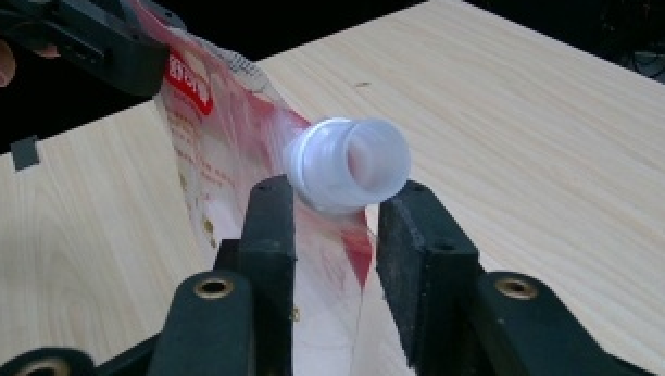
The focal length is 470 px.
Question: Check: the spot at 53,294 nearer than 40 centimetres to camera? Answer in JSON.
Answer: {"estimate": true}

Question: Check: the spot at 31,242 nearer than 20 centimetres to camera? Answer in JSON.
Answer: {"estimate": false}

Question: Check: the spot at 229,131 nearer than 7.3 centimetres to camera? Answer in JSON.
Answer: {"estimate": false}

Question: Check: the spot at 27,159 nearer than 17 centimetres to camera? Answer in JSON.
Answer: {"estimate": false}

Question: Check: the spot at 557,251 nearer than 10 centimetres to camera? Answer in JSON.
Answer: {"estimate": false}

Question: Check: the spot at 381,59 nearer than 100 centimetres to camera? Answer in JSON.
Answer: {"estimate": true}

